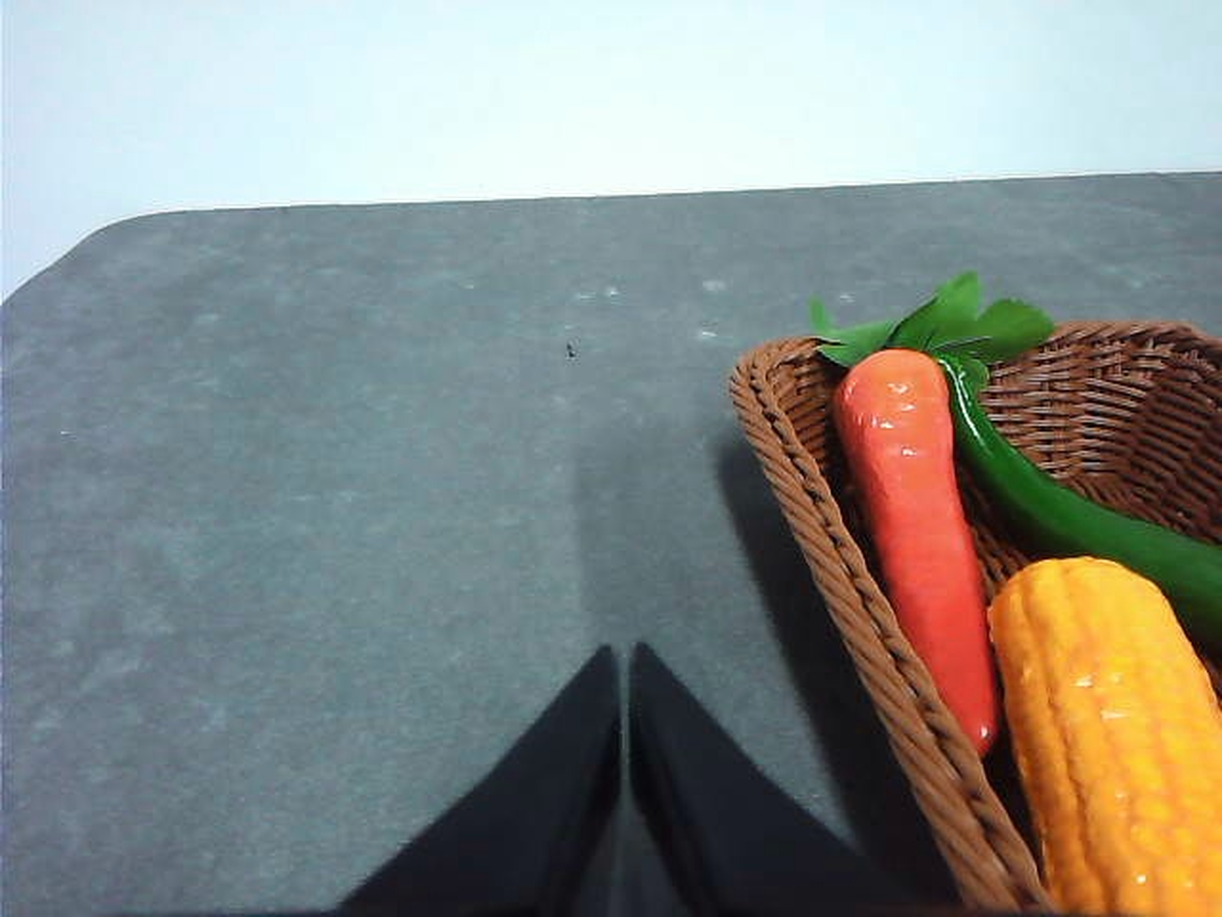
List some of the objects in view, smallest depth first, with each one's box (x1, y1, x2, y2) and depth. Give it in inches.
- yellow corn cob: [989, 558, 1222, 917], 7.5 in
- red carrot: [832, 350, 999, 755], 11.5 in
- green chili pepper: [938, 355, 1222, 650], 11.6 in
- brown wicker basket: [729, 323, 1222, 909], 13.8 in

